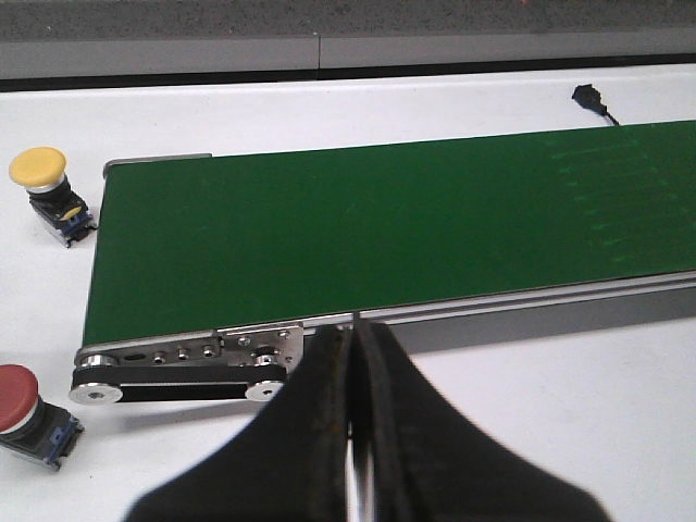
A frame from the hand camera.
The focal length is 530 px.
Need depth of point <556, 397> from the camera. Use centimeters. 37.8 cm.
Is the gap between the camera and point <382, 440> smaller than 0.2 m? Yes.
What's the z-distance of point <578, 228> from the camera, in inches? 15.1 in.
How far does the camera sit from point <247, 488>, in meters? 0.060 m.
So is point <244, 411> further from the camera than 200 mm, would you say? Yes.
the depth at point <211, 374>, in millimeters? 320 mm.
